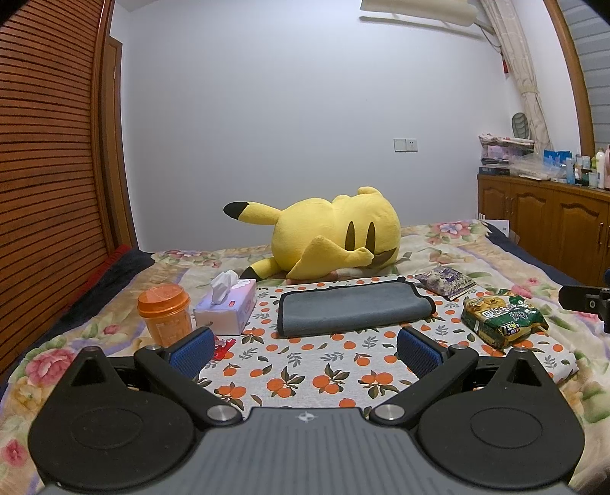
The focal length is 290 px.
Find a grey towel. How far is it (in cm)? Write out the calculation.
Location: (353, 308)
Endpoints: (277, 317), (429, 297)
Size in the image = √((429 − 277)² + (317 − 297)²) = 153 px
True size ≈ 29.4 cm
Distance = focal length × true size ÷ size in the image = 290 × 29.4 ÷ 153 = 55.7 cm
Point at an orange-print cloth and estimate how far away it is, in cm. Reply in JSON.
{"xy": [305, 365], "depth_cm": 41.0}
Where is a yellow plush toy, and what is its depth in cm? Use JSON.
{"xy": [335, 238], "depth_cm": 77.9}
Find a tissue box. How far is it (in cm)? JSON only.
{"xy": [226, 308], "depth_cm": 49.6}
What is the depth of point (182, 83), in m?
1.510
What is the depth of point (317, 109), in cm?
163.0
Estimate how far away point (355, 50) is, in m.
1.497
